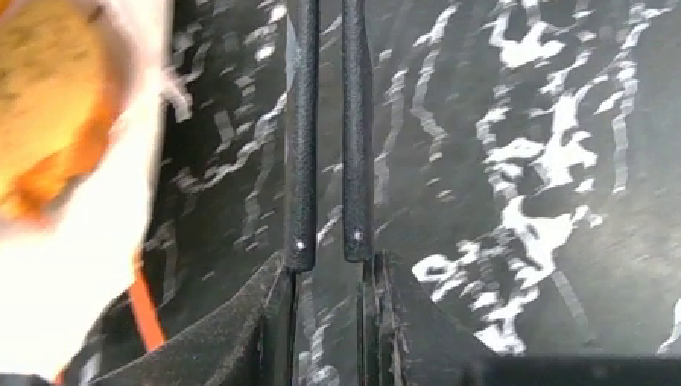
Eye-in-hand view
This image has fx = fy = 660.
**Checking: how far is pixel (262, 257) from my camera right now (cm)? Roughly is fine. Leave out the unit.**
33

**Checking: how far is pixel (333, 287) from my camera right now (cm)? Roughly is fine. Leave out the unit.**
31

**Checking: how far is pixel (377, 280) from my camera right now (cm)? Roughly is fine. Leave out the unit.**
13

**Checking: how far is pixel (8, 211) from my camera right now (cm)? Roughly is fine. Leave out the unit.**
30

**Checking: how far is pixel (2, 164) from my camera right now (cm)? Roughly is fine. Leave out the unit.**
30

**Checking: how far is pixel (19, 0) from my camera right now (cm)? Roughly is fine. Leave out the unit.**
33

